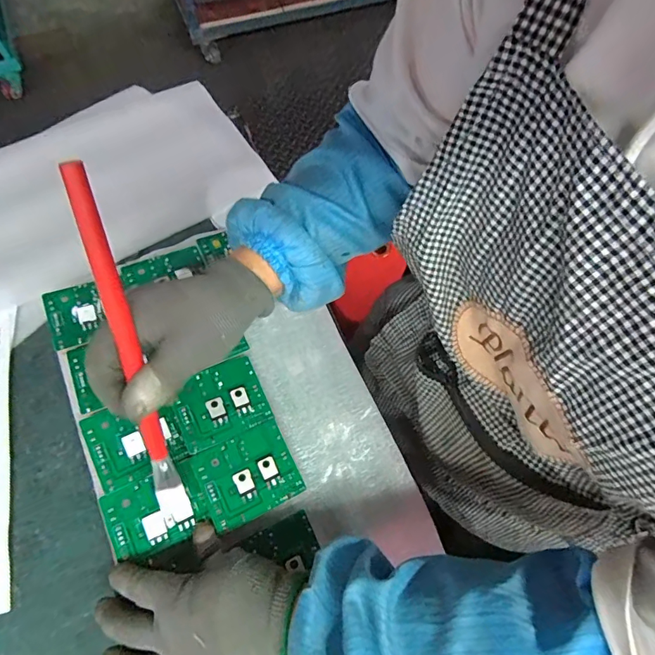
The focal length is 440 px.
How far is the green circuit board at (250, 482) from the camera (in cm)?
39.3
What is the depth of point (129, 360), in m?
0.30
